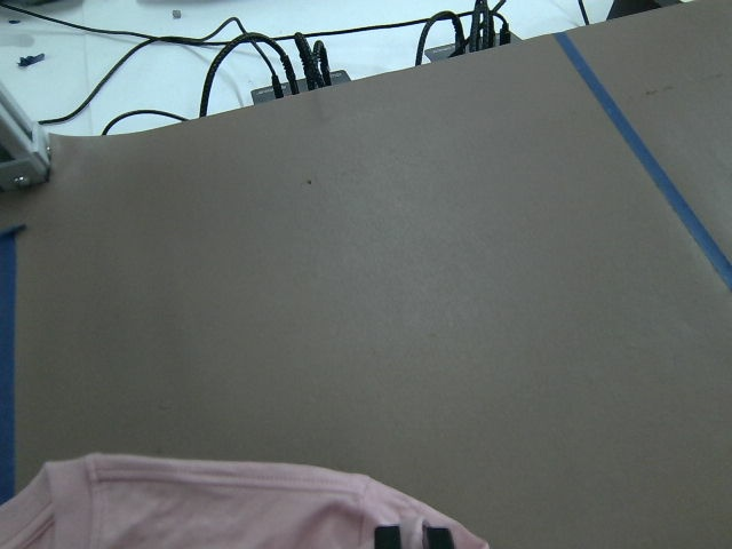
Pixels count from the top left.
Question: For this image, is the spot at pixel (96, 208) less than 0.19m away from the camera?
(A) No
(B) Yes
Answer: A

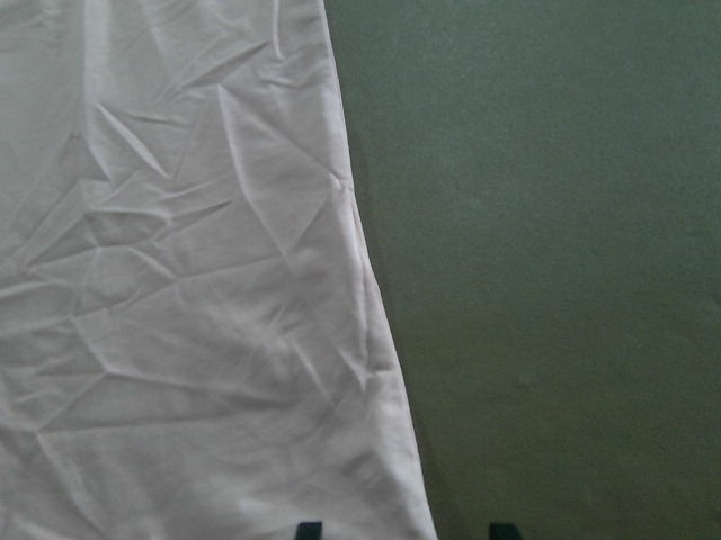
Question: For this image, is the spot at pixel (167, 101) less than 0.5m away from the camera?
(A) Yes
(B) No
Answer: A

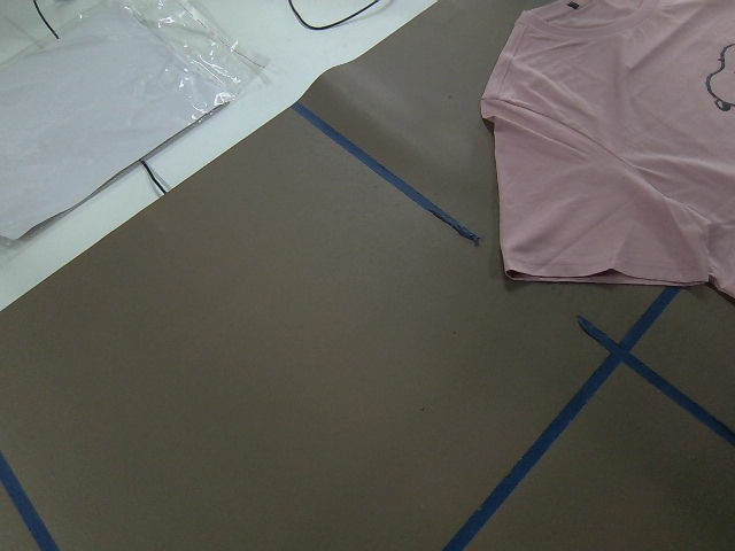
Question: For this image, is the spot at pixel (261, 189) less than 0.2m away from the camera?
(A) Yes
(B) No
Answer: B

